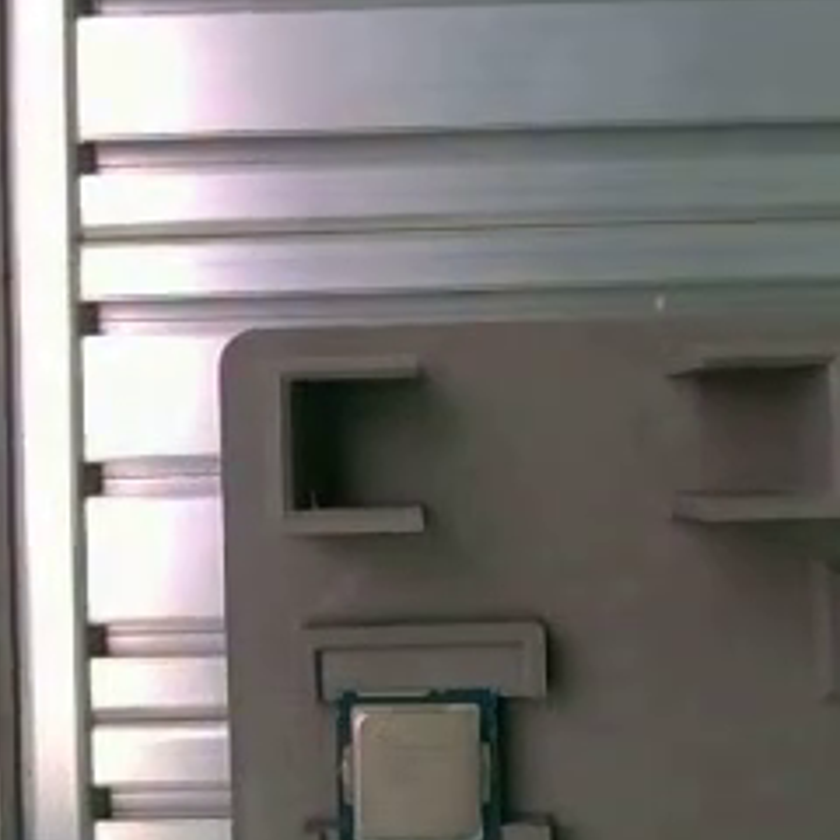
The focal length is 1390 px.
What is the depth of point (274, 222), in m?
0.35
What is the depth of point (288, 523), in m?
0.29
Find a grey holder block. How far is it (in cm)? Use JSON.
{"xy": [715, 698], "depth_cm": 33.2}
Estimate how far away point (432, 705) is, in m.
0.32
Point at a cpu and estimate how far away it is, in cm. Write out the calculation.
Pixel: (418, 771)
Edges: (339, 773), (503, 768)
Span in the image = sqrt((503 - 339)^2 + (773 - 768)^2) = 164 px
Physical span ≈ 3.8 cm
Distance = focal length * physical span / span in the image = 1390 * 3.8 / 164 = 32.2 cm
